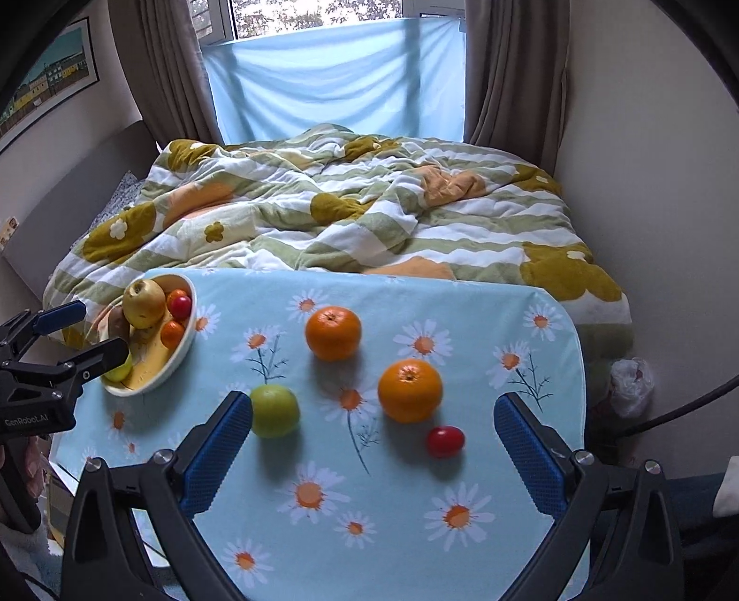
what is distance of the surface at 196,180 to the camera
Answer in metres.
0.820 metres

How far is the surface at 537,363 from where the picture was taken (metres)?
0.277 metres

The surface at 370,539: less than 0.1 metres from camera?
no

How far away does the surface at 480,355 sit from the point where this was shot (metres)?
0.291 metres

